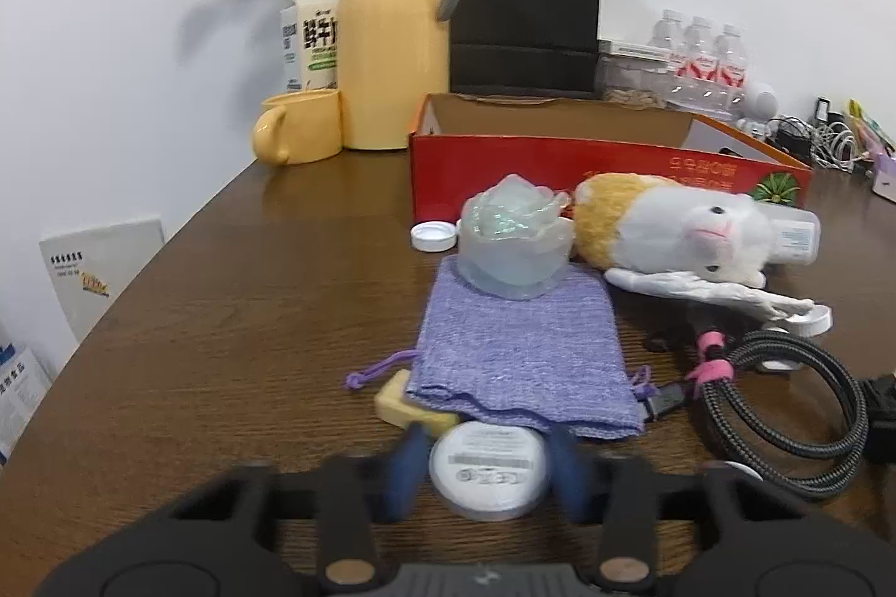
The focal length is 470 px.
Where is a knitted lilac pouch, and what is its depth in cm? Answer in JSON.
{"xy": [528, 364], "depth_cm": 19.8}
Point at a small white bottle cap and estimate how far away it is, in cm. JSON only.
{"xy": [490, 471], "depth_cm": 15.3}
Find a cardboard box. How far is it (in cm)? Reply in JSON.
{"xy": [465, 142], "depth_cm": 28.7}
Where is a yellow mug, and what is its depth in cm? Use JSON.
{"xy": [298, 128], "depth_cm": 46.5}
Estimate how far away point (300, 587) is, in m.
0.054
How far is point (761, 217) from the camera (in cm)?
20.5
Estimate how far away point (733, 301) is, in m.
0.202
